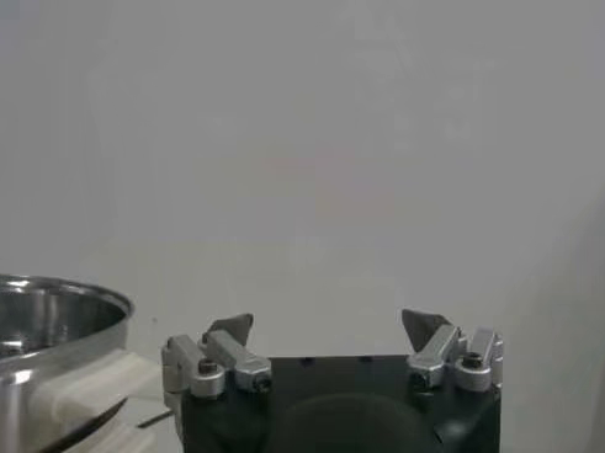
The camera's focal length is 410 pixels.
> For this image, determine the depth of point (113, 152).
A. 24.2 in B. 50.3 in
A
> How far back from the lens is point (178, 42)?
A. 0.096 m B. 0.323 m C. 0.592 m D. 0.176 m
C
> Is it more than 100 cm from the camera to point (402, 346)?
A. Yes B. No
B
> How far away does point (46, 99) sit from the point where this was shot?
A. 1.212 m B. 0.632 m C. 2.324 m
B
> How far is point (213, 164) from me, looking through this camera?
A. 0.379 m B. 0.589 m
B
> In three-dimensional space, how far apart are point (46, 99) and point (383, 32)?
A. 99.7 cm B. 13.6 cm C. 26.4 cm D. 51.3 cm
D
